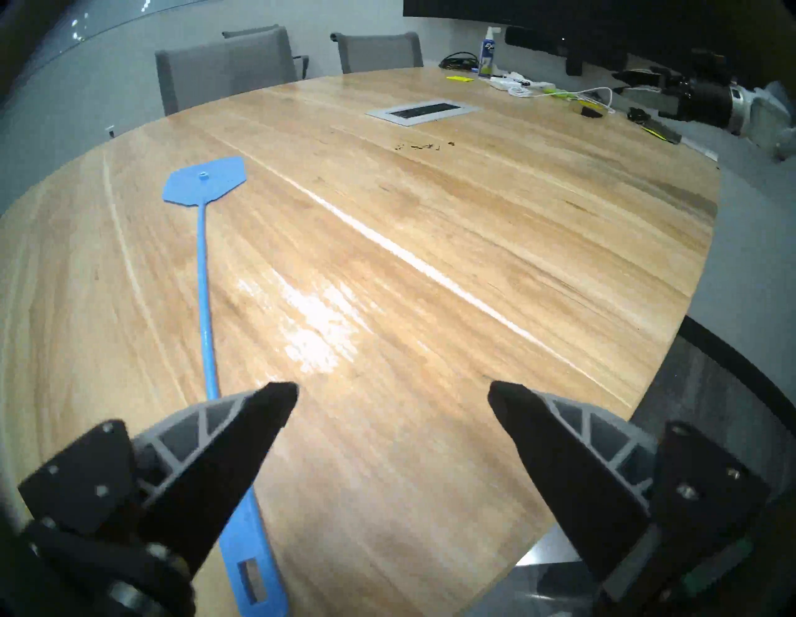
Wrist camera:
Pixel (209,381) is 0.0 cm above the table.
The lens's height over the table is 16.5 cm.
